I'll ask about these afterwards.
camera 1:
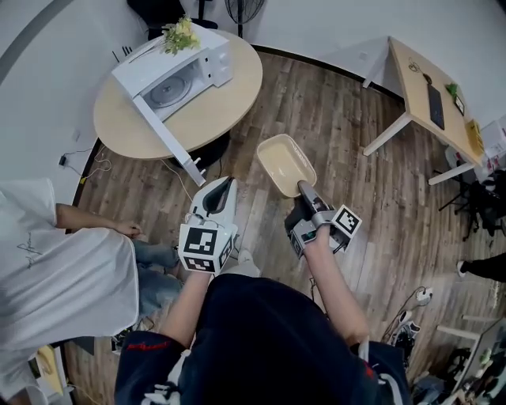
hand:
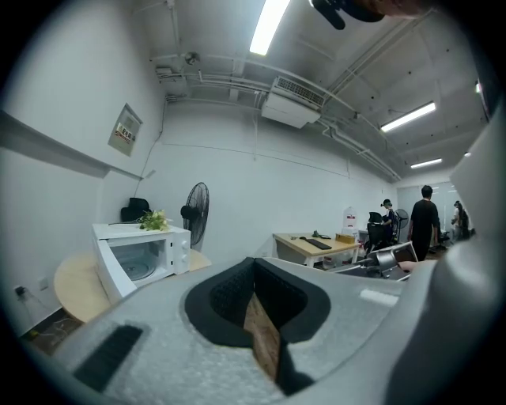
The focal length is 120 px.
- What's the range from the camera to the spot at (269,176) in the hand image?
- Approx. 215 centimeters.
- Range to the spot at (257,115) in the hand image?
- Approx. 215 centimeters.
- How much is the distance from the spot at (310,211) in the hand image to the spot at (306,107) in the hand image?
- Approx. 196 centimeters.
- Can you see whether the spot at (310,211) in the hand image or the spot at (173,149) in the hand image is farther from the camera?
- The spot at (310,211) in the hand image.
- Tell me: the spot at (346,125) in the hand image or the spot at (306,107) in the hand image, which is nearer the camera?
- The spot at (306,107) in the hand image.
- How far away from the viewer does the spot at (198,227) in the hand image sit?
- Approx. 152 centimeters.
